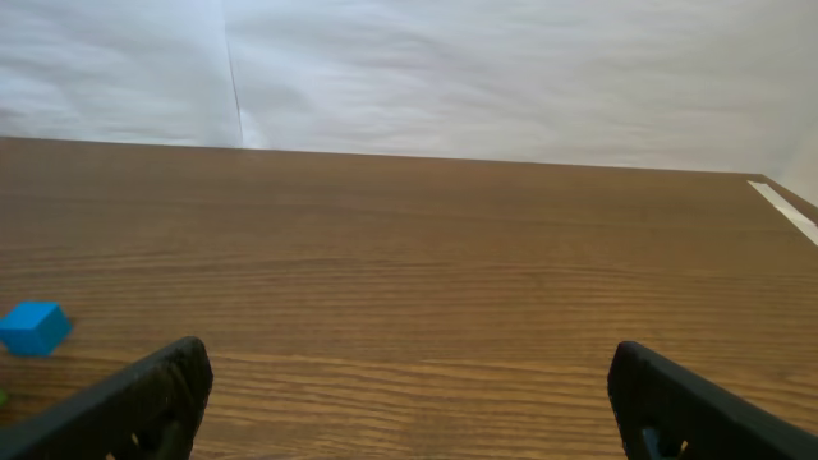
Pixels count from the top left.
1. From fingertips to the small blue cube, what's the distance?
32.3 cm
